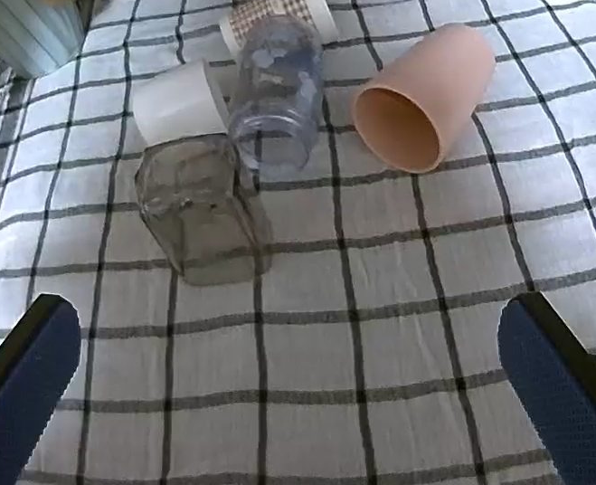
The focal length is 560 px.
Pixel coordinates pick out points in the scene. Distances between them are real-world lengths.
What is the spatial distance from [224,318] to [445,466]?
167mm

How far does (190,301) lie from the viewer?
1.225 ft

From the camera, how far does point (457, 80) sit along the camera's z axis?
0.358m

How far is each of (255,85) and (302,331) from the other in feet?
0.558

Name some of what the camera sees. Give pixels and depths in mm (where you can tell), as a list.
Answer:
- checker-banded cup [281,7]: 434 mm
- white cup [177,102]: 397 mm
- grey square glass [204,211]
- pink cup [421,102]: 338 mm
- clear bluish cup [279,93]

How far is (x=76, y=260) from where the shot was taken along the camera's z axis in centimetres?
40.6

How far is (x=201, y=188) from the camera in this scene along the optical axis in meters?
0.313

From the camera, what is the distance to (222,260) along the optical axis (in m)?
0.375

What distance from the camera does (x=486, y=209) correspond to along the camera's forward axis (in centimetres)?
36.7

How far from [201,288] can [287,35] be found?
19.7 centimetres

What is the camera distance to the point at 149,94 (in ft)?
1.322

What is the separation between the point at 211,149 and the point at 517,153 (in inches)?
8.71

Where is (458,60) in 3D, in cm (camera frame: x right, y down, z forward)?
(11.4, -12.5, 36.4)

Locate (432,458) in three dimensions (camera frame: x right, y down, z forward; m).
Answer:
(0.074, 0.123, 0.291)

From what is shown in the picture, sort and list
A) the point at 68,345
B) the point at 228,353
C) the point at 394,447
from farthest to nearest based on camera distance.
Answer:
the point at 228,353 → the point at 394,447 → the point at 68,345

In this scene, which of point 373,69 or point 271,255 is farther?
point 373,69

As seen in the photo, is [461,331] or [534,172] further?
[534,172]

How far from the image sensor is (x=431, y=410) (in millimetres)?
305
